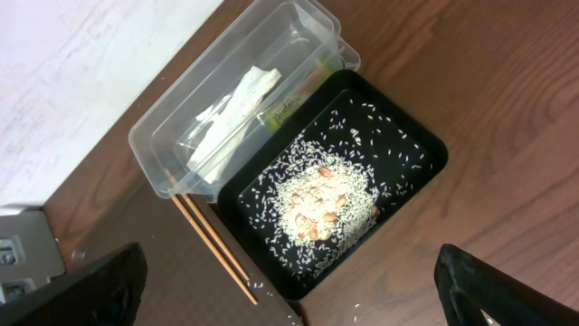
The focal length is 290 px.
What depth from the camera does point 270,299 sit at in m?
0.406

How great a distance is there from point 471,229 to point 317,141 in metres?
0.222

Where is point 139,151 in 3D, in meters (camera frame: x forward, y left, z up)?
(0.410, 0.206, 0.014)

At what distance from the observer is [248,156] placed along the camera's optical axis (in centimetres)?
44.2

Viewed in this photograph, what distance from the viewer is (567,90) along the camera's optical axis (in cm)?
33.4

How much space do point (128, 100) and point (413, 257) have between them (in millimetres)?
567

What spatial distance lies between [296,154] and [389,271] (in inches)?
7.84

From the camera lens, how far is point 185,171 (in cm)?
46.7

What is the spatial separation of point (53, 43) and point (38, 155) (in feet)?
0.749

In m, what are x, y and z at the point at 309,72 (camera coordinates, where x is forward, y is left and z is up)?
(0.396, -0.031, 0.120)

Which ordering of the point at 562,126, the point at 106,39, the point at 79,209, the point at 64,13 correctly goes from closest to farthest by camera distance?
the point at 562,126 → the point at 64,13 → the point at 106,39 → the point at 79,209

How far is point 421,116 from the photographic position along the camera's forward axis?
385mm

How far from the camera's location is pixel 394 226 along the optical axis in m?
0.370

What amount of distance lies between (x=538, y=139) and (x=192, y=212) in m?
0.481

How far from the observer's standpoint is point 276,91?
0.377 m

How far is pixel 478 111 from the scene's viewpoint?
36.2 cm

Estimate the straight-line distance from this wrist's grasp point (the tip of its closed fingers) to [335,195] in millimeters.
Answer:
315

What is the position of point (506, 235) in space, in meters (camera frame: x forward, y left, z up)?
(0.328, -0.247, -0.084)

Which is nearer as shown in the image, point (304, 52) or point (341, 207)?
point (341, 207)

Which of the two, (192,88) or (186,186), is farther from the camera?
(192,88)

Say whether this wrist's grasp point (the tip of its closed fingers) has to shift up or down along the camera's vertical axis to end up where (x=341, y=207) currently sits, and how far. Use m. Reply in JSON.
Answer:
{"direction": "down", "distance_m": 0.027}

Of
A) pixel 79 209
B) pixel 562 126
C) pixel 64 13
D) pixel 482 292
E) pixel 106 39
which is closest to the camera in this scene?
pixel 482 292

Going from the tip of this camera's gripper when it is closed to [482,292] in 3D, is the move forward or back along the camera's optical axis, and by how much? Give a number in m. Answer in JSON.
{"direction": "back", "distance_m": 0.022}

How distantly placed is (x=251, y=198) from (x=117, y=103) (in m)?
0.344

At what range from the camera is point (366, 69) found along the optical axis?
0.425 m

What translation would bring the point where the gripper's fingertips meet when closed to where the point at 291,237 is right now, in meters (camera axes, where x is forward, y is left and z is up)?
(0.318, -0.007, -0.072)

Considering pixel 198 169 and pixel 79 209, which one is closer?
pixel 198 169
